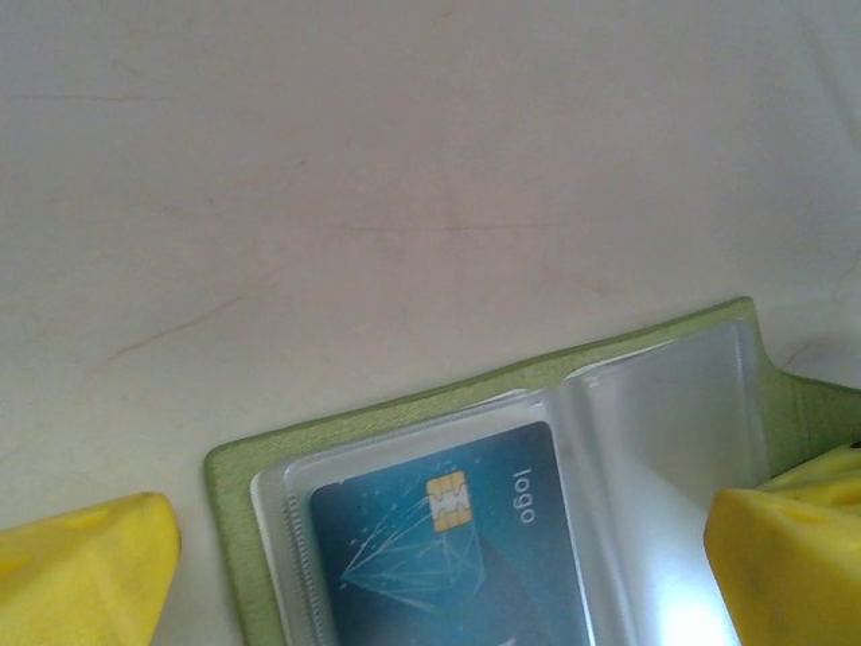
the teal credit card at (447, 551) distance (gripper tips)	2.8 cm
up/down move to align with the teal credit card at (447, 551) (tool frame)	2.4 cm down
